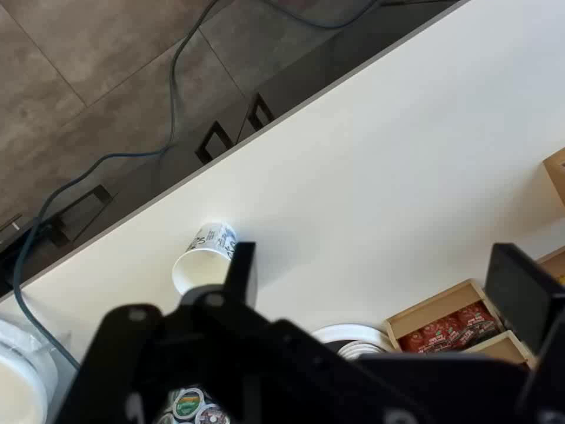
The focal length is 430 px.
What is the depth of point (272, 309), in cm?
73.2
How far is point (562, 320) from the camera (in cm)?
10.3
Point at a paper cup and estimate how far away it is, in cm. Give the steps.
Location: (202, 265)
Edge pixels: (183, 293), (232, 228)
Span in the image = sqrt((232 - 183)^2 + (293 - 228)^2) = 81 px
Physical span: about 12.0 cm
Depth = focal length * physical span / span in the image = 430 * 12.0 / 81 = 63.7 cm
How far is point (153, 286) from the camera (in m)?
0.71
